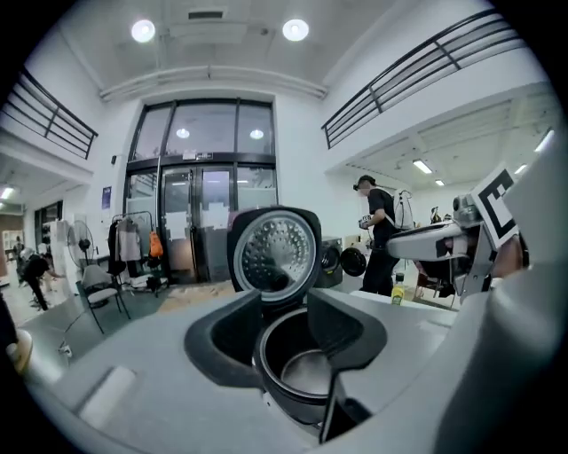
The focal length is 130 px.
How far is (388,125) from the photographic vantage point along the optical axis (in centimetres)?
147.2

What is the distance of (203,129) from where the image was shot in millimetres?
2401

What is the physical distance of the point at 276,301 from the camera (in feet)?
1.044

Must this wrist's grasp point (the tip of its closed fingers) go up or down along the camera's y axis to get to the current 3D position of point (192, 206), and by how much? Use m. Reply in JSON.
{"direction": "up", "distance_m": 0.436}

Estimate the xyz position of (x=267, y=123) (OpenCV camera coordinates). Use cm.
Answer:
(-38.5, -259.4, 292.7)

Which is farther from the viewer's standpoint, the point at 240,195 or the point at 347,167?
the point at 347,167

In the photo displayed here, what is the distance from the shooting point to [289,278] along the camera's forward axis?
13.71 inches

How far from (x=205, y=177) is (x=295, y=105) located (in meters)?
2.941

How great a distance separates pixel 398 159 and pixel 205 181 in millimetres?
4559

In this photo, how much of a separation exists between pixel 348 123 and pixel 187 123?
11.978ft

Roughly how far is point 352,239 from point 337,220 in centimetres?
76.3

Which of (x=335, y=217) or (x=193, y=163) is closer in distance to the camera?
(x=193, y=163)

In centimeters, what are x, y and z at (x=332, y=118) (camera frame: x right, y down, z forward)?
(122.5, -264.1, 267.6)

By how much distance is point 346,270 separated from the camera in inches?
77.26

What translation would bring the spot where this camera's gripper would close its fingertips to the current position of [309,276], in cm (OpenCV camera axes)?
(6.9, 9.6, 26.2)

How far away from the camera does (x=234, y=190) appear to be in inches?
104.87

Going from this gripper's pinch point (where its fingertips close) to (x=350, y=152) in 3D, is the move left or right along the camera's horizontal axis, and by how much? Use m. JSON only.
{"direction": "right", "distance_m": 1.338}

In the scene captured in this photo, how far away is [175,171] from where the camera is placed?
2.236 metres

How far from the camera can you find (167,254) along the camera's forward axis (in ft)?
7.236

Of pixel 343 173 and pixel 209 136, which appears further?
pixel 343 173

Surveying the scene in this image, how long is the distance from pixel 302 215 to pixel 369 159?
3.606 metres

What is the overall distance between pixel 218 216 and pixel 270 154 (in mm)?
1807

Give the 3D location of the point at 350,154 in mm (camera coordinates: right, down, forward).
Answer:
(1348, -1413, 2336)

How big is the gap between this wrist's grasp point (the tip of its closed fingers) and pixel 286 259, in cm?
23.4

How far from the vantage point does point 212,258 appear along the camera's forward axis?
8.279 feet
